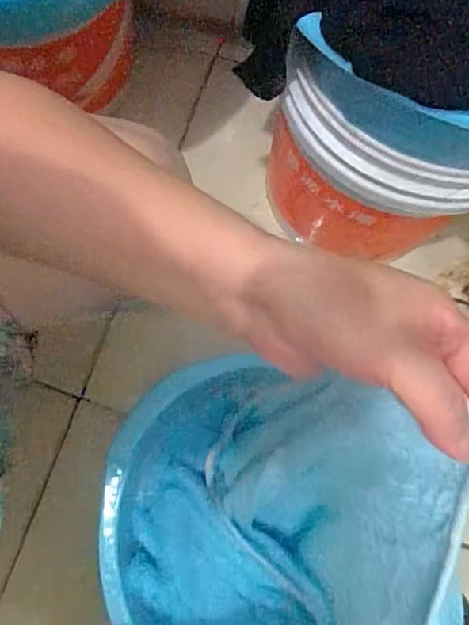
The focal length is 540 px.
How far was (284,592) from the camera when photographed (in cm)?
58.2

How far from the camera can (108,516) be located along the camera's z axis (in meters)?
0.653

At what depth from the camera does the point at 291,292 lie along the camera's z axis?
0.802 ft

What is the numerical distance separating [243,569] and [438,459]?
380mm

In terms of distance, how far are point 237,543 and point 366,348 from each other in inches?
16.29

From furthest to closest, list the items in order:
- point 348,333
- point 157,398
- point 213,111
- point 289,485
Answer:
point 213,111
point 157,398
point 289,485
point 348,333

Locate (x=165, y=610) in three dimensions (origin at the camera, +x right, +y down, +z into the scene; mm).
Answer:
(-74, 284, 619)

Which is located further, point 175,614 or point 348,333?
point 175,614

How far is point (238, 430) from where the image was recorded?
615 mm

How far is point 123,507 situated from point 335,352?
47.9cm

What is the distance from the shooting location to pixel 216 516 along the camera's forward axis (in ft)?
1.998

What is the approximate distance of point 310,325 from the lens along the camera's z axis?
0.801 feet

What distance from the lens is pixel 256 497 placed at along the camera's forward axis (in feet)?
1.958

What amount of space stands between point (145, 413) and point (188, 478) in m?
0.082

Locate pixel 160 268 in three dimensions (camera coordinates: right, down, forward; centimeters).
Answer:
(-3.6, -2.3, 25.9)

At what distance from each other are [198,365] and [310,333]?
0.405 meters

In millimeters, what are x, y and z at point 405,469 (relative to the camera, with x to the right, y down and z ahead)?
(81, 71, 299)

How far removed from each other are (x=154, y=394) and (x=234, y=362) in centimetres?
10.2

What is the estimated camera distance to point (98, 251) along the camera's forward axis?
0.273m

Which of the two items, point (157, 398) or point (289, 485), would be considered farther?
point (157, 398)

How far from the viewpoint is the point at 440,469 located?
277mm

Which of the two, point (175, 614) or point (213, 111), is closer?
point (175, 614)

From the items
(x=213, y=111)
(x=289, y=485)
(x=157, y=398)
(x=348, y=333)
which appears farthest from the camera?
(x=213, y=111)
